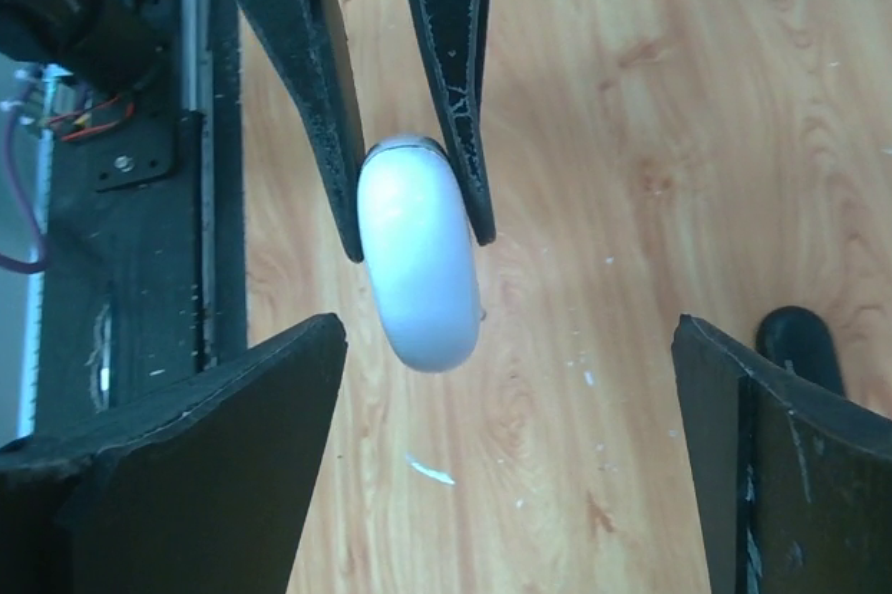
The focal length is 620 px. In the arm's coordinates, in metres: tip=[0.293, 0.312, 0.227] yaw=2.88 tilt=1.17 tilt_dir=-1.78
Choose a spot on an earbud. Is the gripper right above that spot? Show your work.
Earbud: pixel (416, 233)
Spot straight below the gripper: (501, 333)
Gap right in the image ≈ -0.010 m
Gap up in the image ≈ 0.015 m
Image right, in the arm's axes = (cos(yaw), sin(yaw)) = (cos(2.88), sin(2.88)) = (-0.966, 0.259)
Image up, in the arm's axes = (-sin(yaw), cos(yaw)) = (-0.259, -0.966)
Move = gap right * image right + gap up * image up = -0.010 * (-0.966, 0.259) + 0.015 * (-0.259, -0.966) = (0.006, -0.017) m
Goal = tip + move = (0.293, 0.312) + (0.006, -0.017) = (0.299, 0.295) m
Distance to move = sqrt(0.006^2 + (-0.017)^2) = 0.018 m
Lined up (within 0.02 m)? 0.018 < 0.02, so yes
